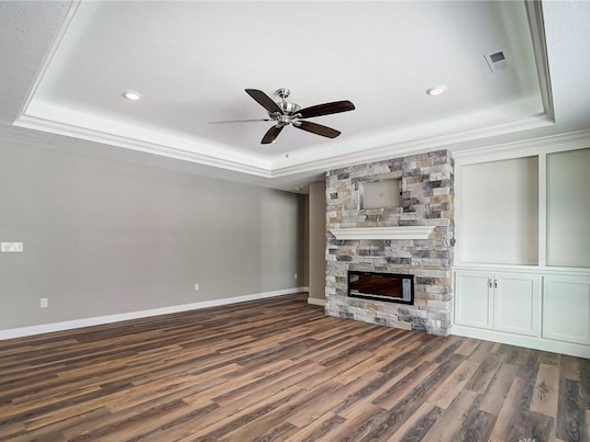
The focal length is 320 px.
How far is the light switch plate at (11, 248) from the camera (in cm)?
422.3
